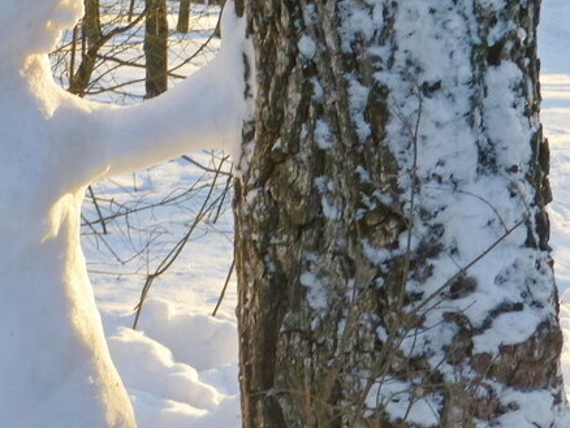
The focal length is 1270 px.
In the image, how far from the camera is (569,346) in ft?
14.9

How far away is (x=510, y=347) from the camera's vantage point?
2293mm

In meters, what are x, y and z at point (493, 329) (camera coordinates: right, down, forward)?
(0.36, 0.20, 2.27)

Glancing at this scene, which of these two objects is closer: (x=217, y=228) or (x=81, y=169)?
(x=81, y=169)

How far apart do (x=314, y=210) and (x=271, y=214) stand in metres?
0.10

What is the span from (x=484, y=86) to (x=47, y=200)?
82 centimetres

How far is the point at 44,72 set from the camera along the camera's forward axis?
2.50m

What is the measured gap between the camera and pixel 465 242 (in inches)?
88.6

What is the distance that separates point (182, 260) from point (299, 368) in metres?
3.27

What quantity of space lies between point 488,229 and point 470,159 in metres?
0.13

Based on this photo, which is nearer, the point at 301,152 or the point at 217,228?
the point at 301,152

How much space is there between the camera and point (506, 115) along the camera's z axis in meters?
2.28

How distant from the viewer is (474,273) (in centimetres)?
225

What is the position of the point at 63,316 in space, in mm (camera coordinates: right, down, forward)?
(-425, 196, 2409)

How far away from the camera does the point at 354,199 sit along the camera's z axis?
223 cm

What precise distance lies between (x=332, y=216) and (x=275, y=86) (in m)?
0.26

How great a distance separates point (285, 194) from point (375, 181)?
0.17 metres

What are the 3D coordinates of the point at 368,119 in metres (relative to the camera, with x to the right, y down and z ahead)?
(0.14, -0.16, 2.23)

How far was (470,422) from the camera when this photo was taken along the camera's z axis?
2.27m

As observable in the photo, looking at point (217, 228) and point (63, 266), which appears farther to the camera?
point (217, 228)

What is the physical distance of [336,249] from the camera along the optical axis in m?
2.26
